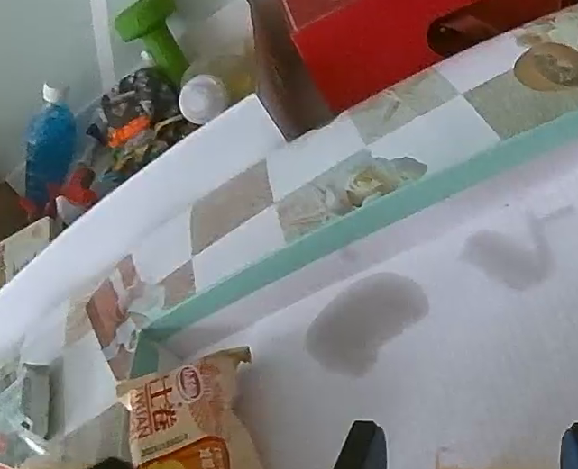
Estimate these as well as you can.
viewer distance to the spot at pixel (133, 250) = 38.8 cm
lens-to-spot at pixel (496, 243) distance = 21.5 cm
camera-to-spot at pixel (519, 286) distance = 19.5 cm
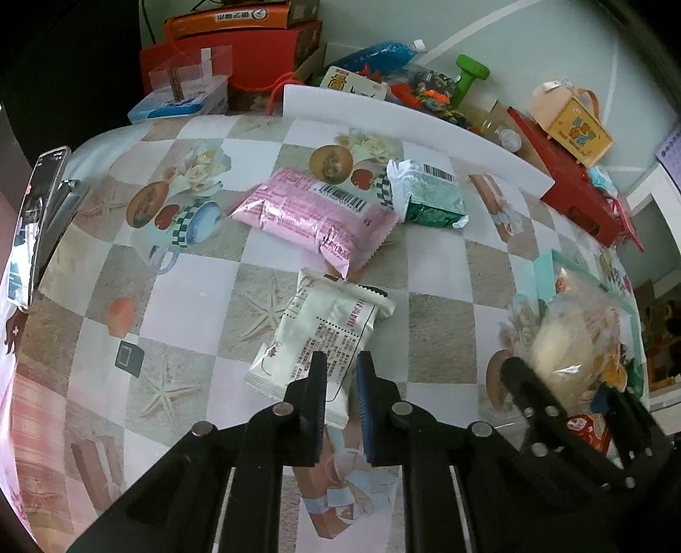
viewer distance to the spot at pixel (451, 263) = 20.8 cm
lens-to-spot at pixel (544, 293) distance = 20.6 cm
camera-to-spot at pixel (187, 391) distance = 13.4 cm
